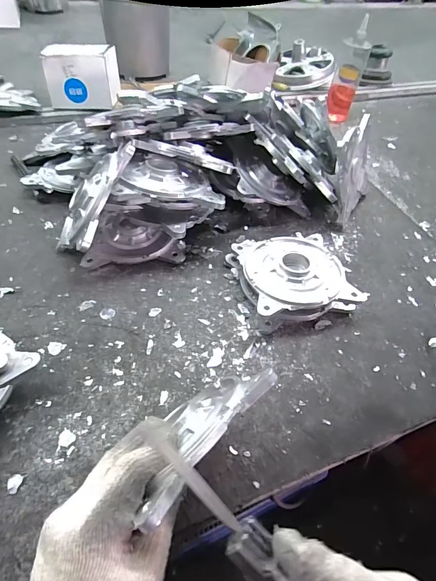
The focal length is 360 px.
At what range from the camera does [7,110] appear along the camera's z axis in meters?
0.697

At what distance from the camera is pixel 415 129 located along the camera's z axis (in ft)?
2.808

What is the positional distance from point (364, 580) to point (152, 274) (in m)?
0.408

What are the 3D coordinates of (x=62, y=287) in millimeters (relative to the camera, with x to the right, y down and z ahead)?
(-210, -4, 487)

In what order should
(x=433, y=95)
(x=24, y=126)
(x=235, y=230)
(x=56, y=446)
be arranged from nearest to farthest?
(x=56, y=446) → (x=235, y=230) → (x=24, y=126) → (x=433, y=95)

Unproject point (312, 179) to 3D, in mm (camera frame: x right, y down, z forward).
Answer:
(150, -176, 568)

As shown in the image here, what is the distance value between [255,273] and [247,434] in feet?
0.680

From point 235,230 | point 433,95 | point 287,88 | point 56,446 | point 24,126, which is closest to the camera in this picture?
point 56,446

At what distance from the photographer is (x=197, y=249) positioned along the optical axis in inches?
22.11

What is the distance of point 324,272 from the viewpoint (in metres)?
0.496

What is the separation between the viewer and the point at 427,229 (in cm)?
63.2

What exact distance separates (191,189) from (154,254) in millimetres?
108

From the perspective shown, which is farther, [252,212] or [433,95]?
[433,95]

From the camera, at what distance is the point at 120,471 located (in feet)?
0.793

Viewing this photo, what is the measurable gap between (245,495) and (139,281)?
0.300 m

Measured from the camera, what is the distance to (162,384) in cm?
41.6

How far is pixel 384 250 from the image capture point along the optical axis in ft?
1.949

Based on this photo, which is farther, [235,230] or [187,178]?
[235,230]

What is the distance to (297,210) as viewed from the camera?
2.040ft

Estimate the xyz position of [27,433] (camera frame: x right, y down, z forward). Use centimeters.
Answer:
(-19.3, 14.6, 36.7)

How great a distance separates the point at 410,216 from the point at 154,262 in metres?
0.468

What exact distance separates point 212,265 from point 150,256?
0.093 m

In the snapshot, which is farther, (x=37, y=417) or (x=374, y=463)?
(x=374, y=463)
